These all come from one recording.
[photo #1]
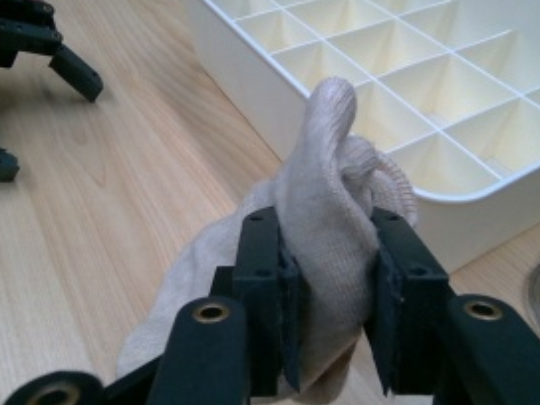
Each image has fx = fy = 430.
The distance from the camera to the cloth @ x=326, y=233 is 0.084m.
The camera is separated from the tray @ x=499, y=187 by 0.164m.
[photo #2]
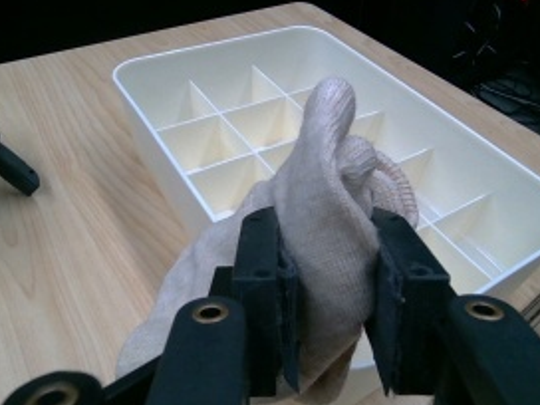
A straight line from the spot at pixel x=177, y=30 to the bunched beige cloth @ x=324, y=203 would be 0.544m long.
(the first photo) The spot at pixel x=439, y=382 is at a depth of 0.070m.
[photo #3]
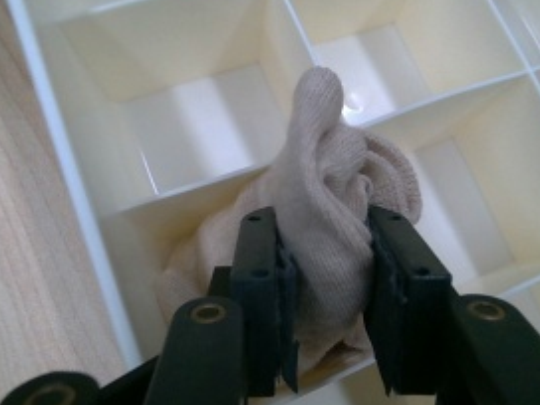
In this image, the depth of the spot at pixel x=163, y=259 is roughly 0.140m.
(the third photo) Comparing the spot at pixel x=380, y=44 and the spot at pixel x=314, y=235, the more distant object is the spot at pixel x=380, y=44.
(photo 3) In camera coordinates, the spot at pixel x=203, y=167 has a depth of 0.163m.
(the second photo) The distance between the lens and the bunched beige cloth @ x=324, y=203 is 0.084m.
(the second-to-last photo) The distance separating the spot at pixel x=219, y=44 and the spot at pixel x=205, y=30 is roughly 0.221m.
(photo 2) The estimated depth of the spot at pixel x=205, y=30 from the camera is 0.569m.
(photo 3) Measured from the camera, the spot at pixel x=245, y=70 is 0.175m away.
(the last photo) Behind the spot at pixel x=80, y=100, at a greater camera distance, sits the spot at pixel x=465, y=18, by 0.037m.
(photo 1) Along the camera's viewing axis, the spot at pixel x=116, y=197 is 0.272m out.
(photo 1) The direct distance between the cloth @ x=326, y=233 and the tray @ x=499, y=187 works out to 0.112m.
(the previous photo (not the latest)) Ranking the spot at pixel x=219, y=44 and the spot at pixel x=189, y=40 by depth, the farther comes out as the spot at pixel x=189, y=40.
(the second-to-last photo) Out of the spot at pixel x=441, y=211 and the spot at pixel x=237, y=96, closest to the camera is the spot at pixel x=441, y=211.
